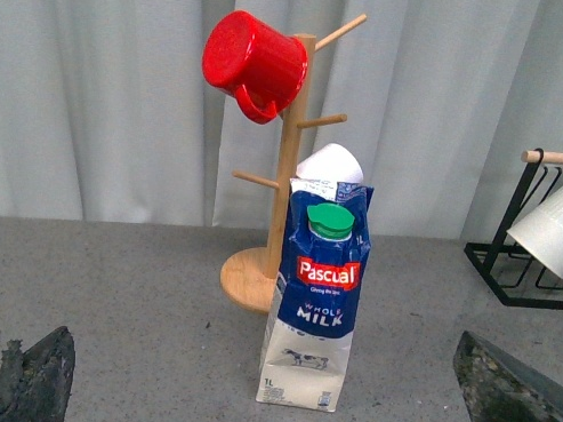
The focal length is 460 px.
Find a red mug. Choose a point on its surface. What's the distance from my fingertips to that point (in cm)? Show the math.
Where the fingertips would meet: at (265, 344), depth ~ 10.2 cm
Red mug: at (256, 64), depth ~ 37.6 cm
Ahead = object depth - fingertip depth = 37.6 - 10.2 = 27.4 cm
Right of the fingertips ~ 2.1 cm
Down from the fingertips ~ -18.1 cm
Total distance = sqrt(ahead**2 + right**2 + down**2) = sqrt(27.4**2 + 2.1**2 + (-18.1)**2) = 32.9 cm
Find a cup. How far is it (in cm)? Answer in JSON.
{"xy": [551, 231], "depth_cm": 51.4}
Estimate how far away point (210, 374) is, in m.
0.45
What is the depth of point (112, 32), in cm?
55.8
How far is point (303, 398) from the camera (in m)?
0.42
